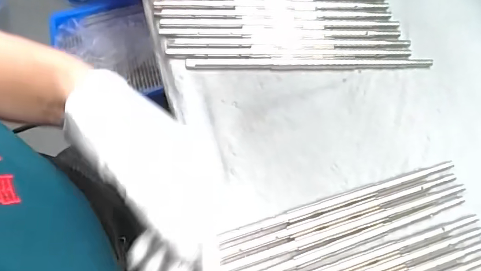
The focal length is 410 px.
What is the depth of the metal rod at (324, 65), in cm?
35.9
